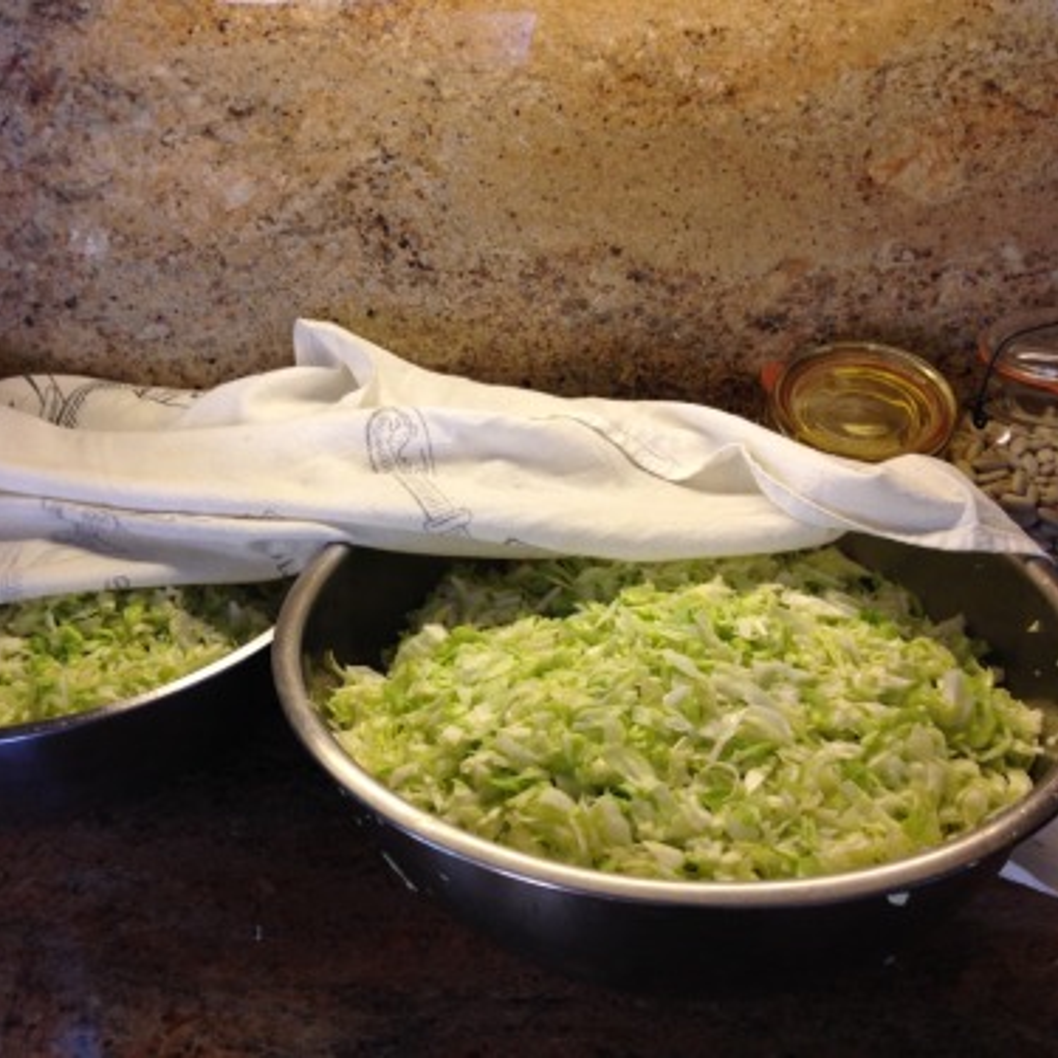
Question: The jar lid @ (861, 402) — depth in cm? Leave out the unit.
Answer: 87.4

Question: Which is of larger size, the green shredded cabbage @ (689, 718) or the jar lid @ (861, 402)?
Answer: green shredded cabbage

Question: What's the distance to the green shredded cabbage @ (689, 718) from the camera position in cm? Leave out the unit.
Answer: 71.5

